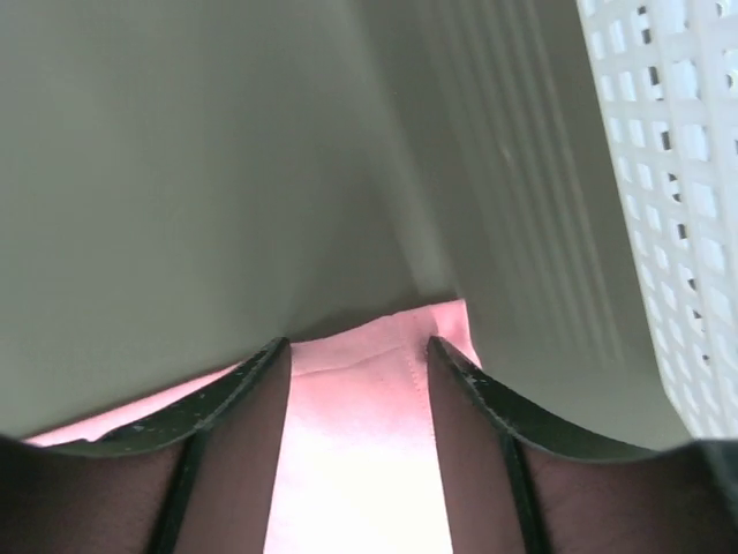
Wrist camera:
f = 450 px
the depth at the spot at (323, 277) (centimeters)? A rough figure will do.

15 centimeters

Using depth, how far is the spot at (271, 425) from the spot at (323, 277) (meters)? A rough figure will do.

0.05 meters

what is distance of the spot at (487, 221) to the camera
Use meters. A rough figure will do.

0.14 meters

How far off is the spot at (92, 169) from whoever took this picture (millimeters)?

135 millimeters

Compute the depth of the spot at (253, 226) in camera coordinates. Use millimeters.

141 millimeters

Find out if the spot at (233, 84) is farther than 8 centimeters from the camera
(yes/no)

Yes

